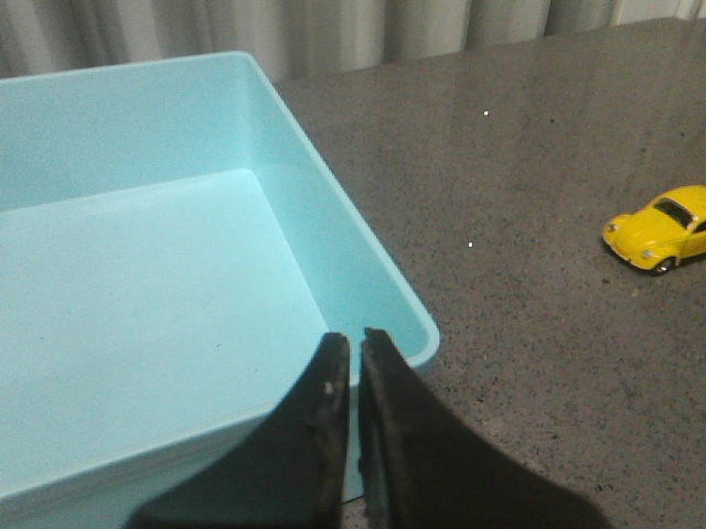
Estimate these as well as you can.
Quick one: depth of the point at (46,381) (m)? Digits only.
0.295
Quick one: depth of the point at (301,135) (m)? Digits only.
0.309
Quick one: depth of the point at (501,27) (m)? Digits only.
0.715
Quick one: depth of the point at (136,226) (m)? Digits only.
0.398
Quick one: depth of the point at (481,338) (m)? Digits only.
0.326
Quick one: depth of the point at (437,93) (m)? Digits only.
0.599
